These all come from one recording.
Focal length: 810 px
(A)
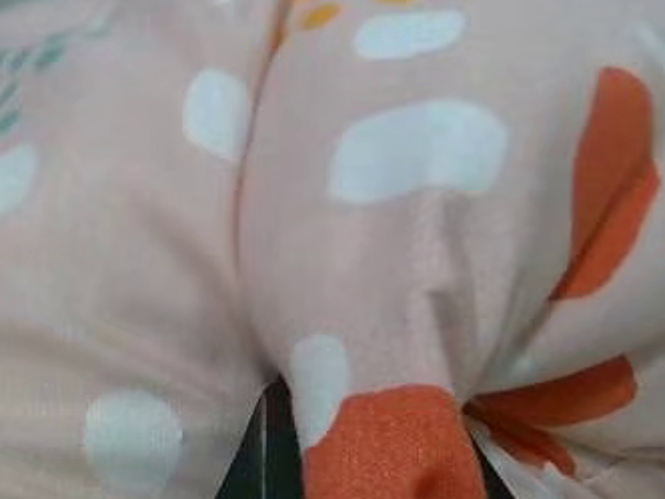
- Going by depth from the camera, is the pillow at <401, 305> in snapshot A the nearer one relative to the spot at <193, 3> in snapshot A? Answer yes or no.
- Yes
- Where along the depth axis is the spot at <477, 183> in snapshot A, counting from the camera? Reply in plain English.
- Its depth is about 0.095 metres.
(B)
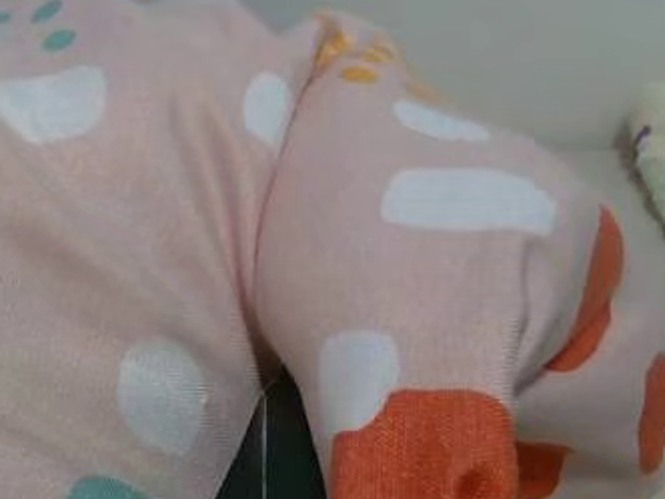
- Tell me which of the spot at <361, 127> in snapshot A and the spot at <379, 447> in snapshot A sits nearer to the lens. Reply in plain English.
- Should be the spot at <379, 447> in snapshot A.
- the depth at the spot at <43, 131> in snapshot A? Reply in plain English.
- Approximately 0.123 metres.
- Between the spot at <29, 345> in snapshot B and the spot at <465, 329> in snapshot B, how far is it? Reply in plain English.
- Somewhere around 0.050 metres.
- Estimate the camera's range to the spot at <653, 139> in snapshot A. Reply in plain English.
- Estimated at 0.115 metres.
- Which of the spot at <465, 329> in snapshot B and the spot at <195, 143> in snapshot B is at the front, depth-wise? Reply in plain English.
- The closer one is the spot at <465, 329> in snapshot B.
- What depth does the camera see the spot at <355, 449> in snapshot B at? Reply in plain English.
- Roughly 0.073 metres from the viewpoint.
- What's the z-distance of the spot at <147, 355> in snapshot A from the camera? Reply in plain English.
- Around 0.104 metres.
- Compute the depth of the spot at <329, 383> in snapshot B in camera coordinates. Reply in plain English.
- It's 0.083 metres away.
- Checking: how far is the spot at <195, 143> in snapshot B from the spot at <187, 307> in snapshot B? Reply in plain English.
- Looks like 0.029 metres.
